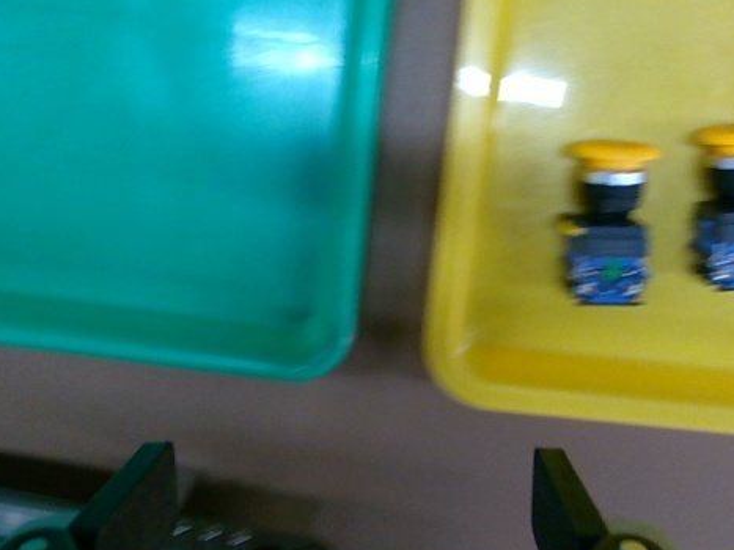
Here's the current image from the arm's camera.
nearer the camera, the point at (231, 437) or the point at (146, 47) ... the point at (146, 47)
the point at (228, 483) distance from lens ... 0.36 m
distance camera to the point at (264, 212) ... 0.32 m
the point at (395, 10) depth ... 0.29 m
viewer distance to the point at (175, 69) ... 0.30 m
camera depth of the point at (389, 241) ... 0.32 m
